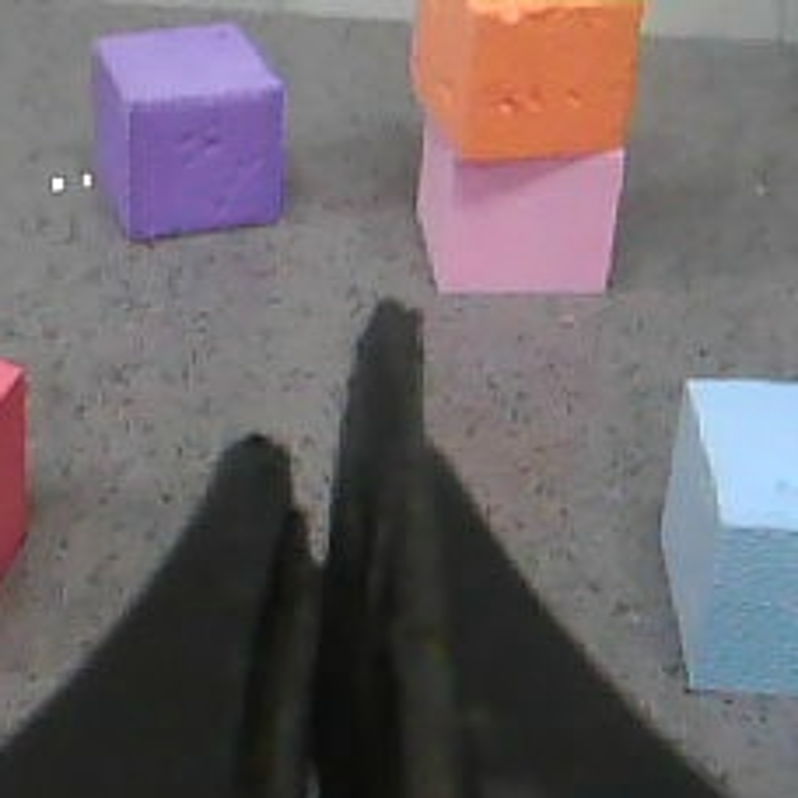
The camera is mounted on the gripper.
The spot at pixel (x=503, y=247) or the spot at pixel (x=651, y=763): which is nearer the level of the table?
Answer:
the spot at pixel (x=503, y=247)
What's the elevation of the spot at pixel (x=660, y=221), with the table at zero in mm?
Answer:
0 mm
